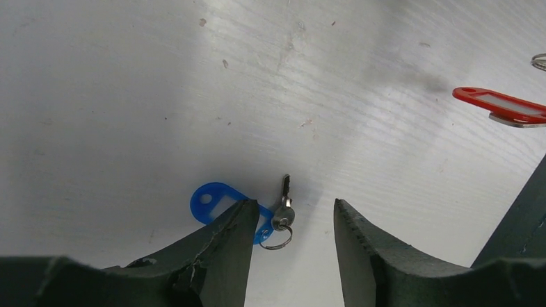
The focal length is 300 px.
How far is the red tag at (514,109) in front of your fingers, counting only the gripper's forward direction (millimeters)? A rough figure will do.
The red tag at (514,109) is 29 mm ahead.
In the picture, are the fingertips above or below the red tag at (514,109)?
The fingertips appear below the red tag at (514,109) in the picture.
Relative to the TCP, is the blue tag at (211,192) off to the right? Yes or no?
no
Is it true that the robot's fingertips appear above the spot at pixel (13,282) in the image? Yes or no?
Yes.
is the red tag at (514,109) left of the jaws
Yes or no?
no
